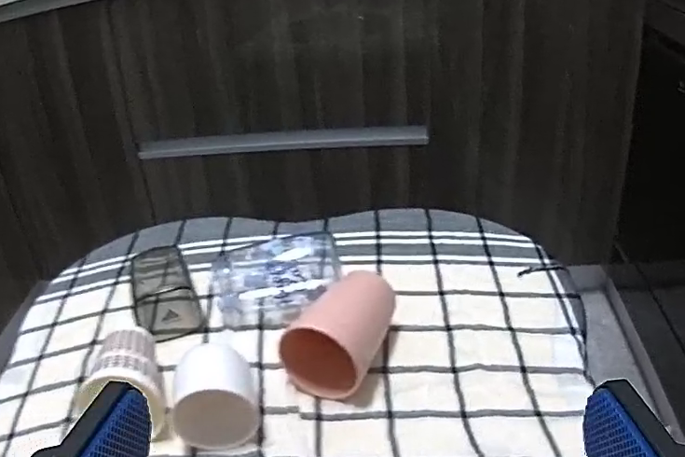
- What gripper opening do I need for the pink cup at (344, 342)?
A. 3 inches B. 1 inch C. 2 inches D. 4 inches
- A
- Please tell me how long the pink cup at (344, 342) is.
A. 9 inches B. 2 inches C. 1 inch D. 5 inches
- D
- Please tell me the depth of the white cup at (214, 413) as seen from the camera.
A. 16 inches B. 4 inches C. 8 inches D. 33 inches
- A
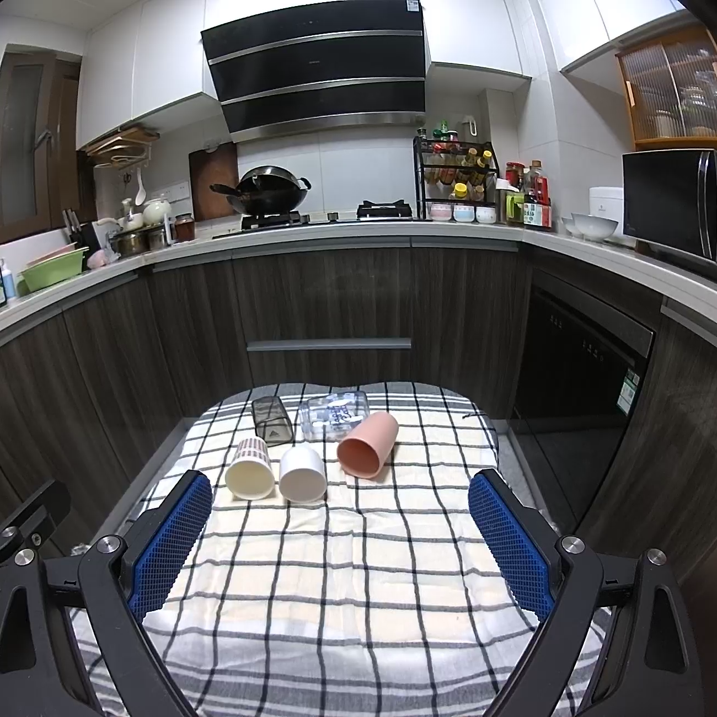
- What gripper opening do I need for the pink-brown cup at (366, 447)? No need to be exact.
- 3 inches
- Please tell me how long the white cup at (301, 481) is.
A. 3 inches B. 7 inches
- A
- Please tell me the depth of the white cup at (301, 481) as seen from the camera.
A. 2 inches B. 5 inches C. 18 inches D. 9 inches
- C
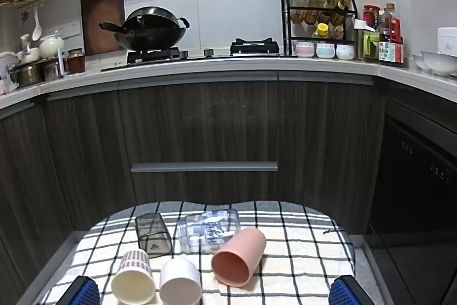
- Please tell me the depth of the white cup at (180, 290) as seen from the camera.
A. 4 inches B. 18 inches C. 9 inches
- B
